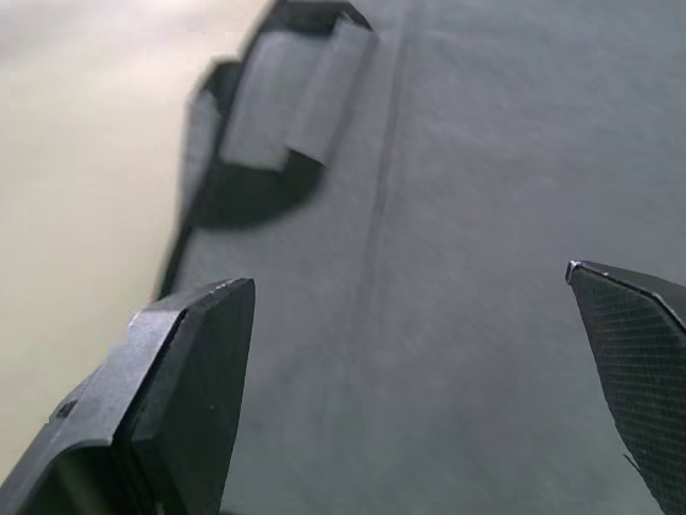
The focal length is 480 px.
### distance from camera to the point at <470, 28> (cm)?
30

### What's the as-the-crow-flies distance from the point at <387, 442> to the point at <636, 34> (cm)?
31

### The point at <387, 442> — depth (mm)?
166

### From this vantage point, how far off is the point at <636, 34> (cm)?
31

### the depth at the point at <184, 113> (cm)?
31

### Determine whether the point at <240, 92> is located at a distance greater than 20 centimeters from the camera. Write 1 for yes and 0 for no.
1

